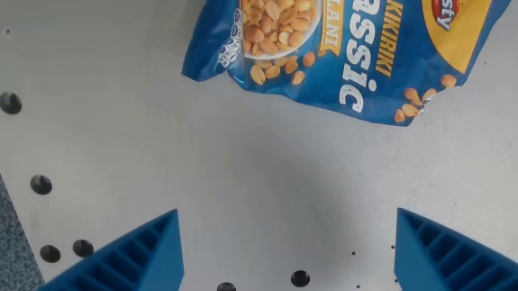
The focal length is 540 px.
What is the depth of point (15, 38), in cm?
41.6
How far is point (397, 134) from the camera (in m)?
0.45
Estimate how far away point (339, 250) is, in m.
0.50
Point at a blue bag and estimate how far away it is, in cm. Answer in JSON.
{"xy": [342, 44], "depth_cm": 41.0}
